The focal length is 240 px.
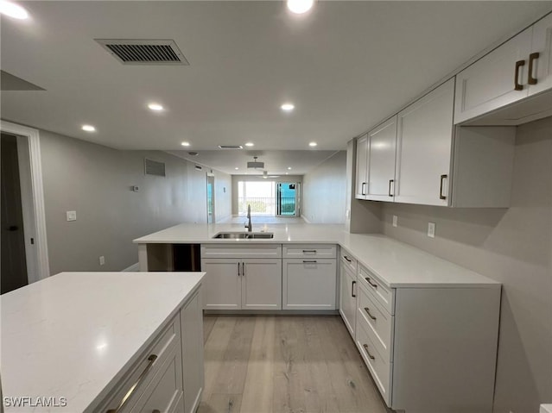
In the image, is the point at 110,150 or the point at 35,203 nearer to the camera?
the point at 35,203

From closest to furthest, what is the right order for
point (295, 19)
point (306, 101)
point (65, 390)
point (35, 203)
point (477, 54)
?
1. point (65, 390)
2. point (295, 19)
3. point (477, 54)
4. point (306, 101)
5. point (35, 203)

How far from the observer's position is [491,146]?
4.64ft

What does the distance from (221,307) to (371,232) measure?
83.4 inches

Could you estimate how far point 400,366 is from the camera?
153 cm

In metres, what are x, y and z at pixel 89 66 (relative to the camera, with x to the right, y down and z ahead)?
(-1.08, -0.81, 1.39)

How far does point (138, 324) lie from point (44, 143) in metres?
3.15

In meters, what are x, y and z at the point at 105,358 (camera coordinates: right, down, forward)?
(-0.58, 0.52, 0.81)

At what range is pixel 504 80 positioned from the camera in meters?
1.12

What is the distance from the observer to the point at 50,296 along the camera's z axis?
4.21 feet

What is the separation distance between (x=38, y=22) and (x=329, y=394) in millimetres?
2746

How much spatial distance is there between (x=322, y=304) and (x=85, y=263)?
3.37m

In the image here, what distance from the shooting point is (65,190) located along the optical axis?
3.17 meters

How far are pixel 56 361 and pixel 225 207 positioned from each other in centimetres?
1110

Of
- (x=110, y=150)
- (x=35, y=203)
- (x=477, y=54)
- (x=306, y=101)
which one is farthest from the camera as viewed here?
(x=110, y=150)

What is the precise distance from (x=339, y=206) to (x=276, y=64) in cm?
383

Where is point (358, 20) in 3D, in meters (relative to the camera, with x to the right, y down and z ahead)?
(0.35, -0.79, 1.01)

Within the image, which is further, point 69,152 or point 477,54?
point 69,152

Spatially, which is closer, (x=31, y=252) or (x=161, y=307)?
(x=161, y=307)

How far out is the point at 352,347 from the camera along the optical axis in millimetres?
2341

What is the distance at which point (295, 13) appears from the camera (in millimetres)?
974

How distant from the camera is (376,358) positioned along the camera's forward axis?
1.74 metres

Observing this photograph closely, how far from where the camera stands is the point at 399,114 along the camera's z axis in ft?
6.67
